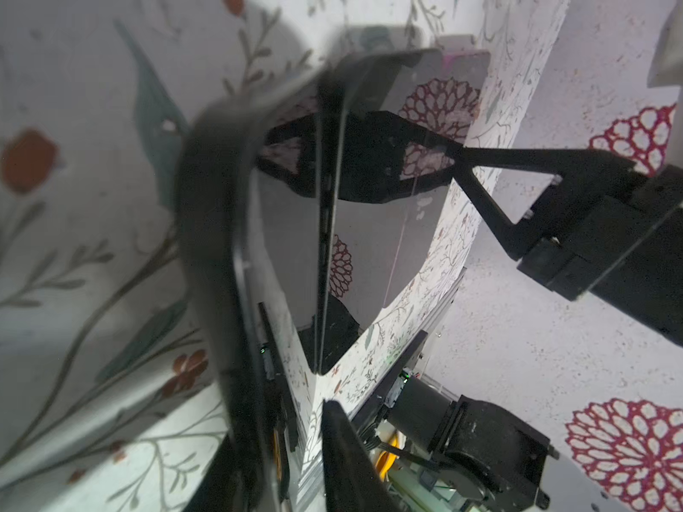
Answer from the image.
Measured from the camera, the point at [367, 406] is 12.6 inches away.
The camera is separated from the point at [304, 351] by 5.3 inches.
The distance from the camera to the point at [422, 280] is 12.8 inches.
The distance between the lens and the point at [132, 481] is 3.2 inches.
